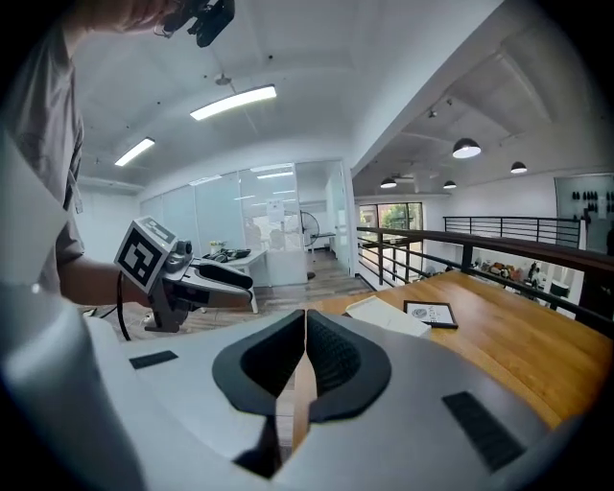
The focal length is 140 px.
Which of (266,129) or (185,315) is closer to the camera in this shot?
(185,315)

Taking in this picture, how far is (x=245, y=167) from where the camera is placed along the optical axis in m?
2.517

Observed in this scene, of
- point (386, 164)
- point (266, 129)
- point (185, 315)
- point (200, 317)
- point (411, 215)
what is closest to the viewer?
point (185, 315)

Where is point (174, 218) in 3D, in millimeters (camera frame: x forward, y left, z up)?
(2591, 3083, 551)

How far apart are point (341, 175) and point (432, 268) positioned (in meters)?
6.635

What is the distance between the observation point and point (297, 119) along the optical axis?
7.837 feet

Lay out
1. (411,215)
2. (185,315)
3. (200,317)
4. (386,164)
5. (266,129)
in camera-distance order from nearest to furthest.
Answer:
(185,315) → (200,317) → (266,129) → (386,164) → (411,215)

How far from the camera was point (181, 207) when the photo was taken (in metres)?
2.570

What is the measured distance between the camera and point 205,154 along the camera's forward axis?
8.024 ft

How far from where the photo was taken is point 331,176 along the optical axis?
3201 mm

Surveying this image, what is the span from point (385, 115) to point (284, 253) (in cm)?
260.3

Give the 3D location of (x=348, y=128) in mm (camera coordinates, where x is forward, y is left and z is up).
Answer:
(2337, -769, 2193)

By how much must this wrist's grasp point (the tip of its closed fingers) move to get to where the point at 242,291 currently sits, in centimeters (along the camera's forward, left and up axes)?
(9.1, 9.2, -1.9)

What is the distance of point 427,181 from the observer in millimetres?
4068

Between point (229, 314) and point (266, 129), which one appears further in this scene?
point (266, 129)

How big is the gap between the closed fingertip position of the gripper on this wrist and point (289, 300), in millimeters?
2270

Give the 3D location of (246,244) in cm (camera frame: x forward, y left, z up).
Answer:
(268.2, 121.9, -3.6)

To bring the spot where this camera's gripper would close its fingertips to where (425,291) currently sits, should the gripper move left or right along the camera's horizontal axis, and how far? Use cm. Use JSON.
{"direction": "right", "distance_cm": 57.7}

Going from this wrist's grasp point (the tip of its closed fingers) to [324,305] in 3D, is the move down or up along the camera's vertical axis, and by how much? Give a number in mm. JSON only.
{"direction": "down", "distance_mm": 240}

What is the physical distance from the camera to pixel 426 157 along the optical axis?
398.7 cm

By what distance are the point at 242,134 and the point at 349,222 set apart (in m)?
2.821

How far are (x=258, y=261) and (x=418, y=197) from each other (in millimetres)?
6873

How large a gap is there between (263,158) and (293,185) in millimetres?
807

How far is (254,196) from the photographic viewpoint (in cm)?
259.9

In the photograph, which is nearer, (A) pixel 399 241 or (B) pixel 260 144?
(B) pixel 260 144

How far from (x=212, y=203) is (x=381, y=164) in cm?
539.0

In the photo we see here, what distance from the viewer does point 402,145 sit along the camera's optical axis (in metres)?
3.561
